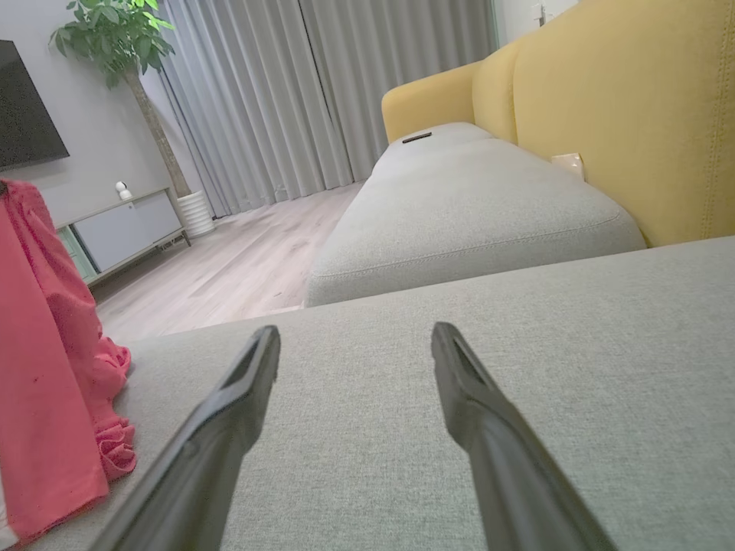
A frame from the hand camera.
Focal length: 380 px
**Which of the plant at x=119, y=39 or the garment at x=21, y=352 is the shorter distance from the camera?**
garment

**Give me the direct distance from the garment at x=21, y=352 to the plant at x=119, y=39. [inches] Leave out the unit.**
136.9

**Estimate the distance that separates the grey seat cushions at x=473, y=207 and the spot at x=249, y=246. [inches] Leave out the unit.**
82.0

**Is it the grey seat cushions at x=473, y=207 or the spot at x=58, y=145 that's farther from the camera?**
spot at x=58, y=145

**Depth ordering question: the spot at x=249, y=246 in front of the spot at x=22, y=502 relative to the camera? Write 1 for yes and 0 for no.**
0

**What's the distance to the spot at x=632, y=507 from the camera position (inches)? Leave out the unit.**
6.2

